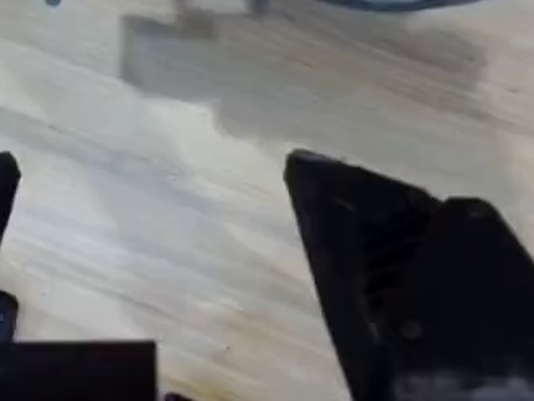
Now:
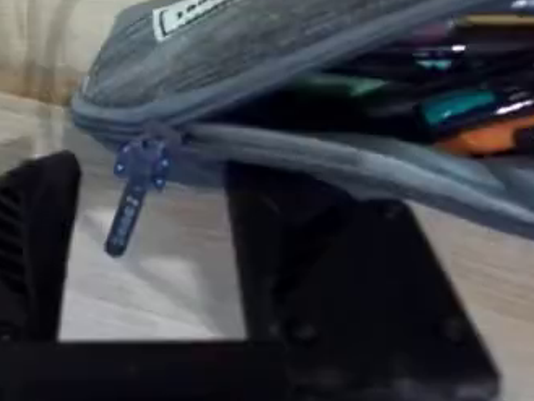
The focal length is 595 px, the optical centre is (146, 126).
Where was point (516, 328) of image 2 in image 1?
[400, 103]
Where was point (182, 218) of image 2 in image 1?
out of view
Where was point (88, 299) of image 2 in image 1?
[65, 62]
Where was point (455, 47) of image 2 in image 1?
out of view
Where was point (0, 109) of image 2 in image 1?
out of view
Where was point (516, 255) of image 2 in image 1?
[406, 40]
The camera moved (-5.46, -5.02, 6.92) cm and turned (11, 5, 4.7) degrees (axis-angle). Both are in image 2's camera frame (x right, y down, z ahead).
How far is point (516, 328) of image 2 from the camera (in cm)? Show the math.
In image 1: (400, 103)
Lens distortion: small
Corrected for the turn = (400, 103) rotated by (-11, -5, -4.7) degrees = (344, 199)
Parallax in x = 344 - 516 = -172 px
Pixels from centre = 344 - 146 = 198 px
Depth = (focal length * move right - pixels from centre * move ahead) / parallax = (595 * (-5.46) - 198 * 6.92) / (-172) = (-3248.7 - 1370.16) / (-172) = -4618.86 / (-172) = 26.9 cm
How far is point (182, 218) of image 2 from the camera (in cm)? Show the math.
In image 1: out of view, so can't triangulate
Depth by eye: about 28.0 cm
